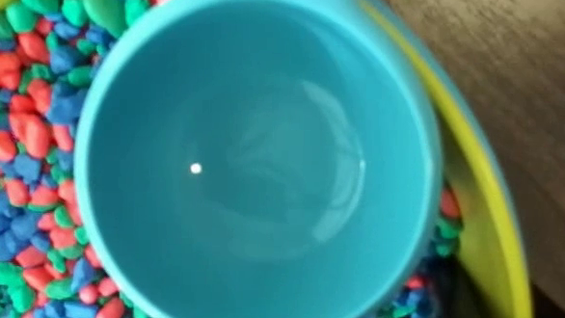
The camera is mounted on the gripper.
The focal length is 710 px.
pixel (x=531, y=213) vs the loose scoop seen at (x=254, y=177) farther:
Pixel (x=531, y=213)
camera distance pixel (x=481, y=9) minus pixel (x=255, y=142):
66 mm
camera-nearest of pixel (x=560, y=209) and pixel (x=221, y=233):
Pixel (x=221, y=233)
